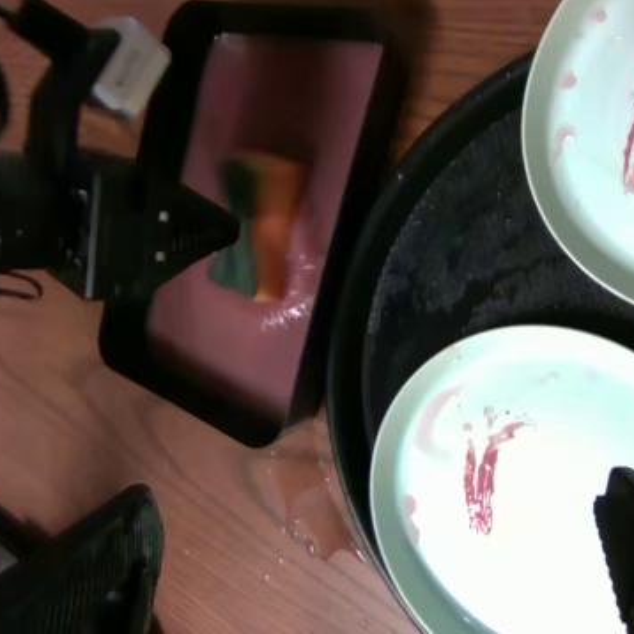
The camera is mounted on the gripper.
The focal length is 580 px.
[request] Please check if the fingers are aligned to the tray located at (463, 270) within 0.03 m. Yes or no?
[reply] no
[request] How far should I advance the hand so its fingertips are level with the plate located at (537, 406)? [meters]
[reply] roughly 0.18 m
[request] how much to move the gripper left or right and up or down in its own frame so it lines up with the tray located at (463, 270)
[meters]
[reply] right by 0.05 m / down by 0.04 m
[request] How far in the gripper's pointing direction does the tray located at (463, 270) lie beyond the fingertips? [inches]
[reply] roughly 9 in
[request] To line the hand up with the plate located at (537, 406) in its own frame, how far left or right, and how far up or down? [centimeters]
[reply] right by 9 cm / down by 10 cm
